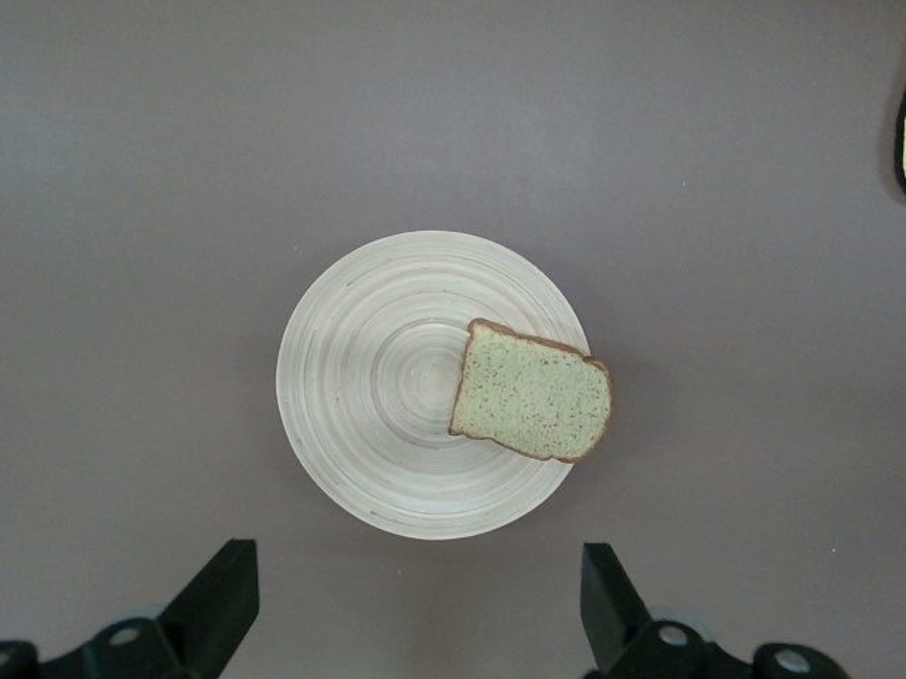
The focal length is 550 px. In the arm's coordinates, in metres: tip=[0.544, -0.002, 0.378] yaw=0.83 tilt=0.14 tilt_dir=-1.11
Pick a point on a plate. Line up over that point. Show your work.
Plate: at (370, 361)
Where the gripper would land: (467, 325)
Offset right in the picture ≈ -0.095 m
Offset up in the picture ≈ -0.035 m
Picture right, in the arm's axes = (cos(yaw), sin(yaw)) = (cos(0.83), sin(0.83)) = (0.675, 0.738)
Picture up, in the arm's axes = (-sin(yaw), cos(yaw)) = (-0.738, 0.675)
Move = offset right × picture right + offset up × picture up = -0.095 × (0.675, 0.738) + (-0.035) × (-0.738, 0.675) = (-0.038, -0.094) m
Target = tip + move = (0.544, -0.002) + (-0.038, -0.094) = (0.506, -0.096) m
Length of the move = √((-0.038)² + (-0.094)²) = 0.101 m
Lined up before the move (within 0.02 m)? 0.101 ≥ 0.02, so no
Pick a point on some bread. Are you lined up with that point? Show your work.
Bread: at (535, 396)
Where the gripper would land: (467, 325)
Offset right in the picture ≈ 0.063 m
Offset up in the picture ≈ -0.060 m
Picture right, in the arm's axes = (cos(yaw), sin(yaw)) = (cos(0.83), sin(0.83)) = (0.675, 0.738)
Picture up, in the arm's axes = (-sin(yaw), cos(yaw)) = (-0.738, 0.675)
Move = offset right × picture right + offset up × picture up = 0.063 × (0.675, 0.738) + (-0.060) × (-0.738, 0.675) = (0.087, 0.006) m
Target = tip + move = (0.544, -0.002) + (0.087, 0.006) = (0.631, 0.004) m
Length of the move = √(0.087² + 0.006²) = 0.087 m
Lined up (within 0.02 m)? 0.087 ≥ 0.02, so no
